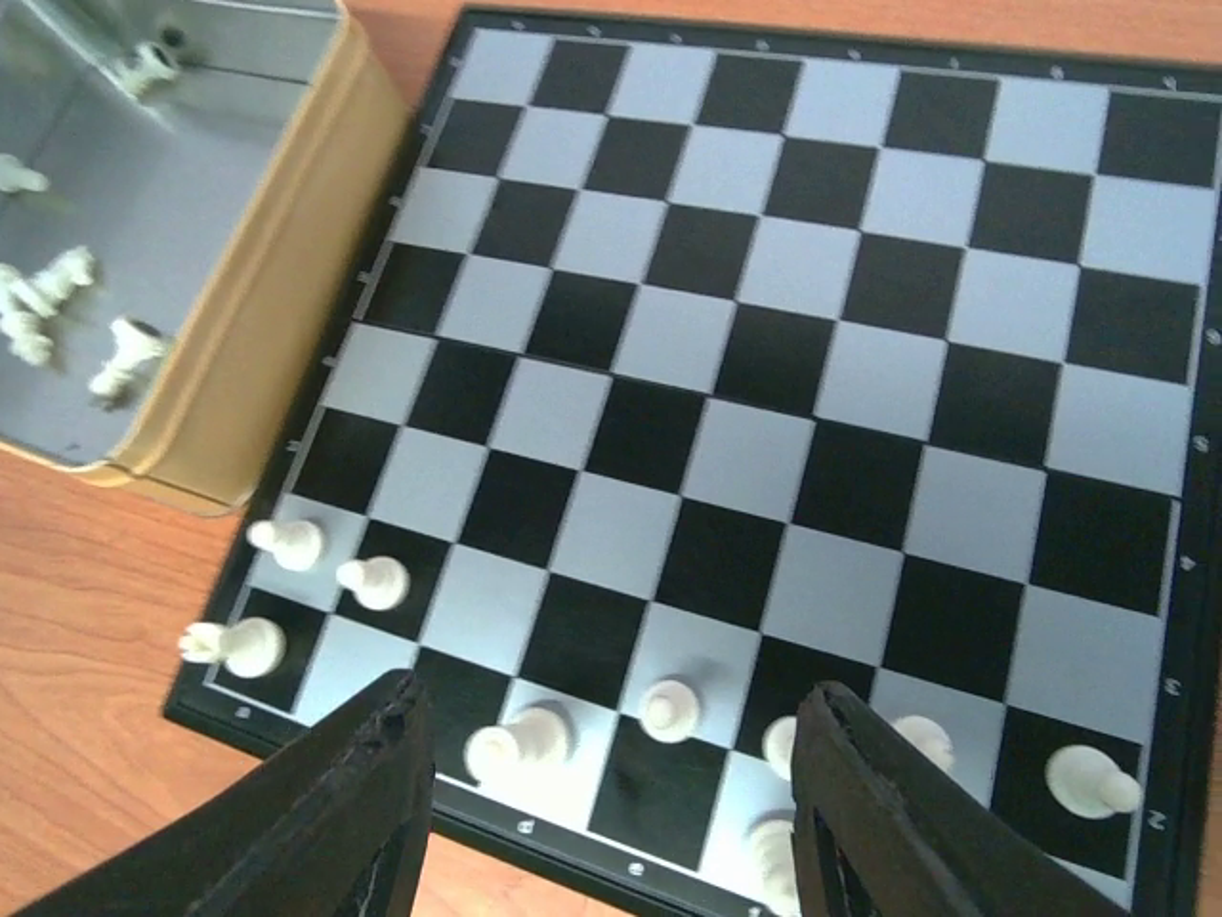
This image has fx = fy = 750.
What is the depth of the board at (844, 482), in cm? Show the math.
Real size ≈ 27.3 cm
Edges: (286, 435), (1208, 514)
Size in the image = sqrt((1208 - 286)^2 + (514 - 435)^2) = 925 px
Distance = focal length * real size / size in the image = 750 * 27.3 / 925 = 22.1 cm
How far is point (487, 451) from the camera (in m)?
0.24
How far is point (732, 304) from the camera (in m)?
0.23
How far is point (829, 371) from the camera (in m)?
0.22
